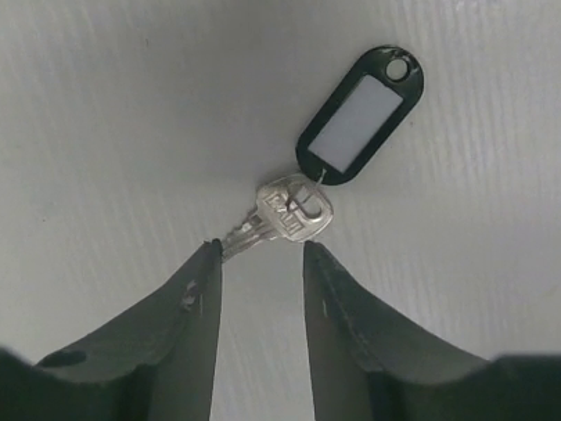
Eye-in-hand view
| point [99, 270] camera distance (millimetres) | 197 |
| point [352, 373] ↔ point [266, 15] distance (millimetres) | 113 |
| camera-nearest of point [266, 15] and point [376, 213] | point [266, 15] |
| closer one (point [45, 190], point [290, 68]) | point [290, 68] |
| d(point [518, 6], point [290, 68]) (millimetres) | 66 |
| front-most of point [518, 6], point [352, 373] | point [352, 373] |
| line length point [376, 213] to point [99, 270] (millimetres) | 102 |
